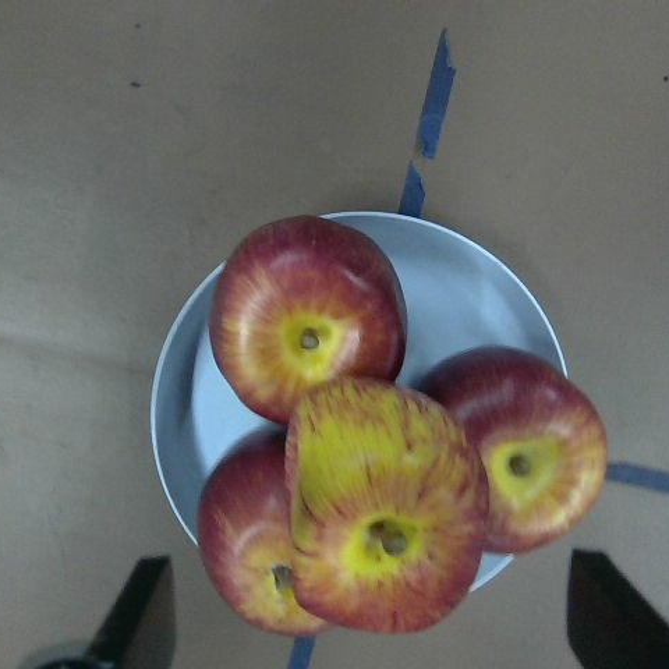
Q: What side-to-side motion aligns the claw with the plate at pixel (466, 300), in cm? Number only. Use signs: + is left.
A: -5
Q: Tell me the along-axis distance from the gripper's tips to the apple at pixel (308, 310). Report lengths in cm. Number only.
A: 7
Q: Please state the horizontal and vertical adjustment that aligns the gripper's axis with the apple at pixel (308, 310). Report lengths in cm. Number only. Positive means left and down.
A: (+2, -6)
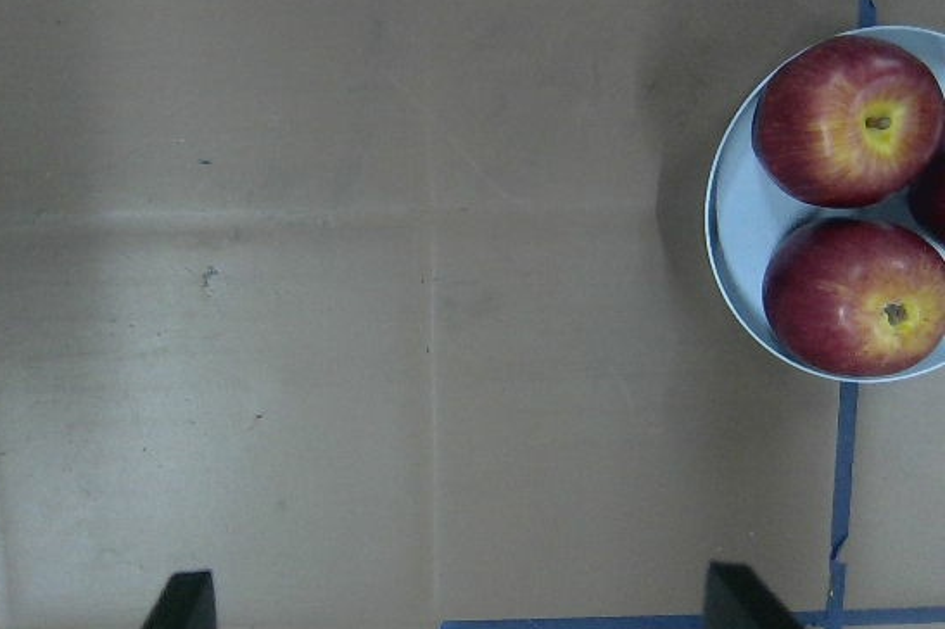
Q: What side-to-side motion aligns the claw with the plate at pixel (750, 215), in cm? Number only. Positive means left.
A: -18
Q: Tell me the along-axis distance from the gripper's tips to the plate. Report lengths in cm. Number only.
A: 28
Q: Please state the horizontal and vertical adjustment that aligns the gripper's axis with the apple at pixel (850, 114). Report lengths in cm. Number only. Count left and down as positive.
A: (-19, -12)
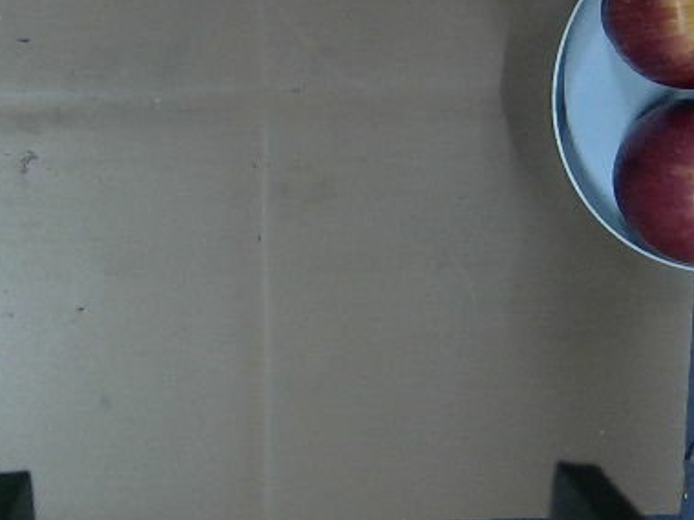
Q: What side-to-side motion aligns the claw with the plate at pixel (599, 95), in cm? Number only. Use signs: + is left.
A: -18
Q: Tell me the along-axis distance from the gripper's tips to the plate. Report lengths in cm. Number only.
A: 28
